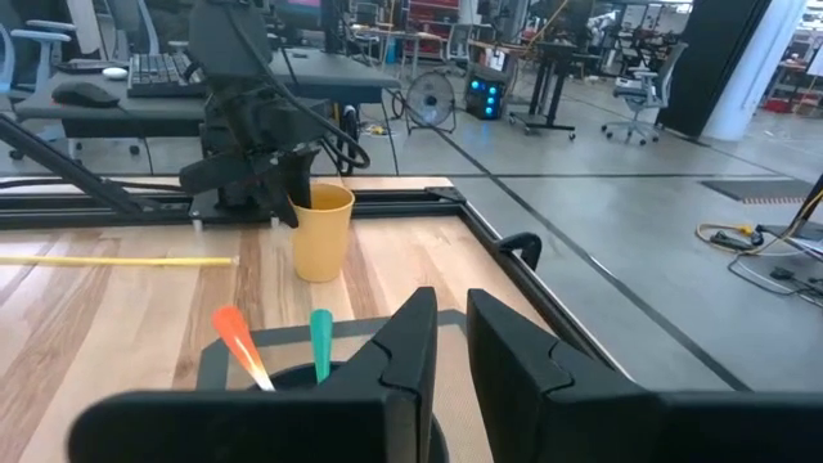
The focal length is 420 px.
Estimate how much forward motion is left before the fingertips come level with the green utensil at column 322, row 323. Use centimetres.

17.3 centimetres

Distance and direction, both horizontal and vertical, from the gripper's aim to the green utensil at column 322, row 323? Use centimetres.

left 7.8 centimetres; down 11.7 centimetres

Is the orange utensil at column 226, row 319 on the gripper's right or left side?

left

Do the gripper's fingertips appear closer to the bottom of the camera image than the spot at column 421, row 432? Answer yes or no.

no

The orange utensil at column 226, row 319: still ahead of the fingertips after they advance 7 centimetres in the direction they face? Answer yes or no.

yes

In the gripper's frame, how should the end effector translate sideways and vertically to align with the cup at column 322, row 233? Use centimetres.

left 11.5 centimetres; down 11.3 centimetres

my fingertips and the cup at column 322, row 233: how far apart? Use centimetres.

38.8 centimetres

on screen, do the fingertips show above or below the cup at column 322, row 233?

below

